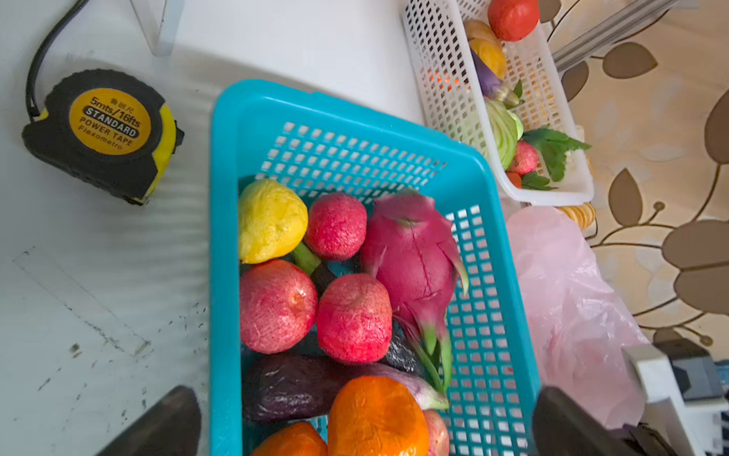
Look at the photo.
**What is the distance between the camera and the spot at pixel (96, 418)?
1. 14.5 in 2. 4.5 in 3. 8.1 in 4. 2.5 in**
3

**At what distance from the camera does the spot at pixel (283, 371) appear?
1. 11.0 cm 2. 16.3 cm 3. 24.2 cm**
3

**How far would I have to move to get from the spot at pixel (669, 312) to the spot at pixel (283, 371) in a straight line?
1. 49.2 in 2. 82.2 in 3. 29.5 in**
3

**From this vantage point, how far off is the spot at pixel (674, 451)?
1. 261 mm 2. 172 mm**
1

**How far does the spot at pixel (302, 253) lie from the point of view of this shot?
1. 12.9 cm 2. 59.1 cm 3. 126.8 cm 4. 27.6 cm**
4

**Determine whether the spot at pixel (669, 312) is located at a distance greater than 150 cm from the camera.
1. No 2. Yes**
1

